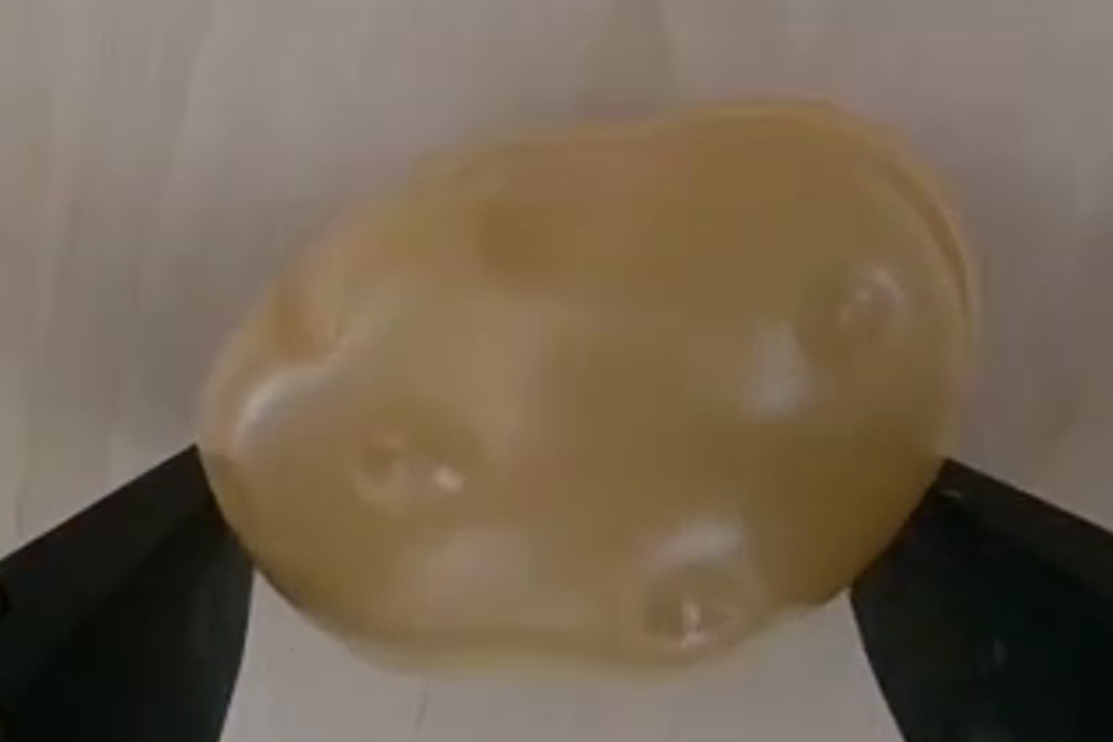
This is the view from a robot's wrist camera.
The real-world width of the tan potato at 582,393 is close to 4.0 centimeters.
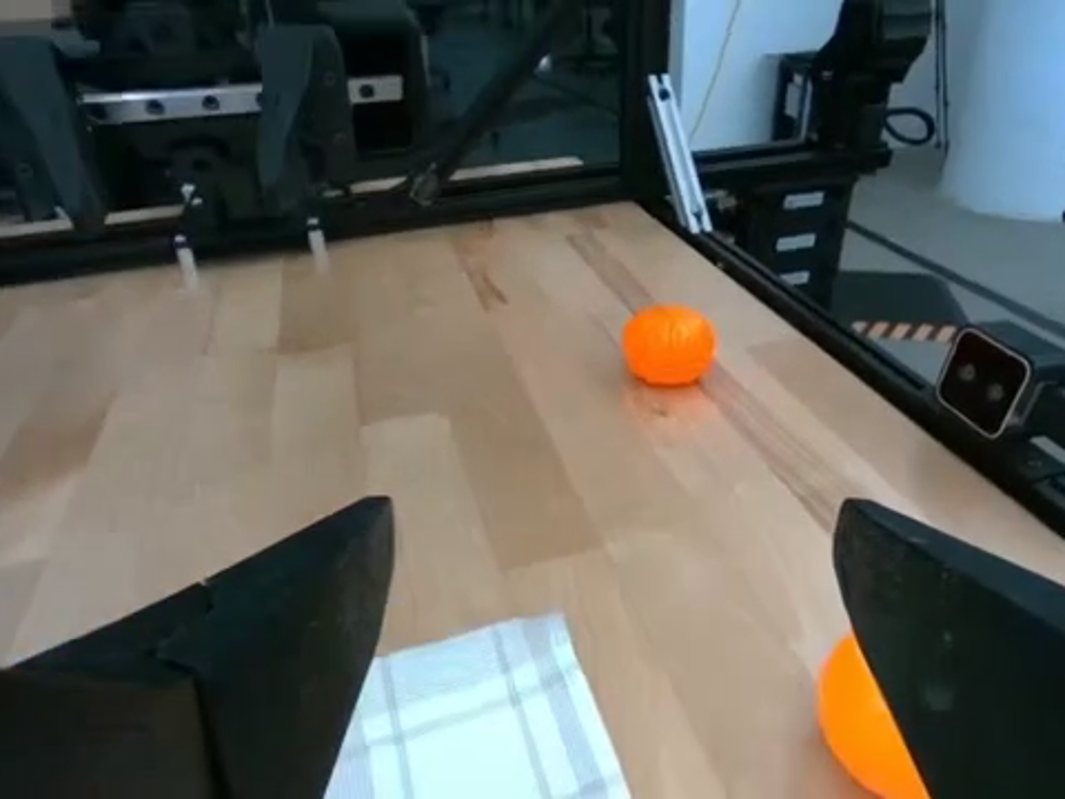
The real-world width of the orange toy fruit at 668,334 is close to 5.1 centimeters.
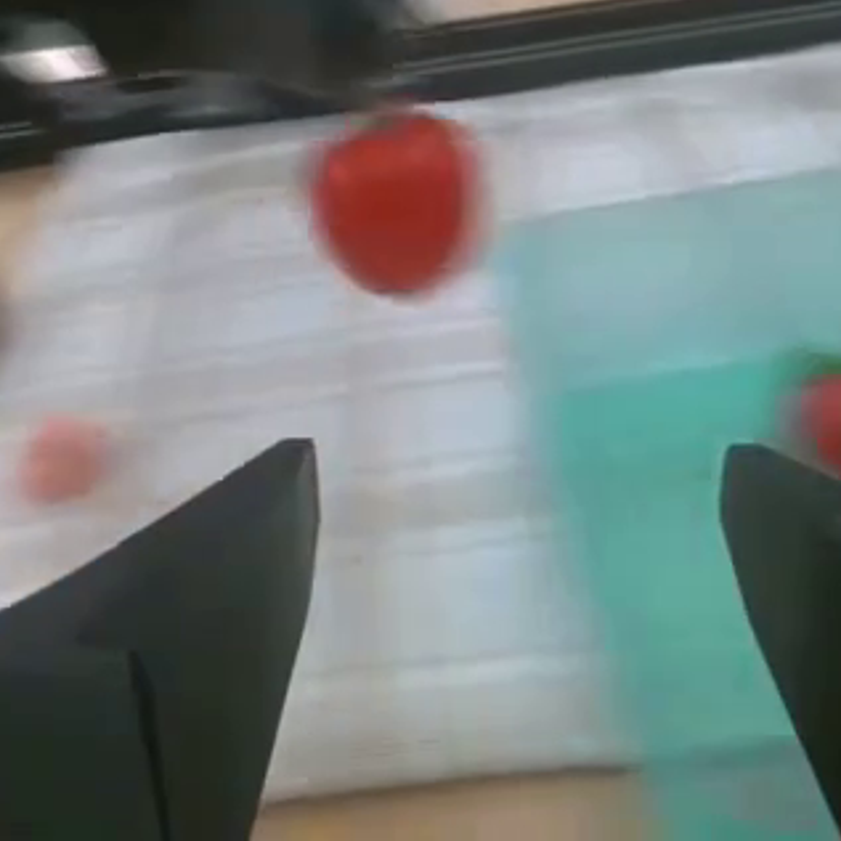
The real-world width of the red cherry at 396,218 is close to 2.2 centimeters.
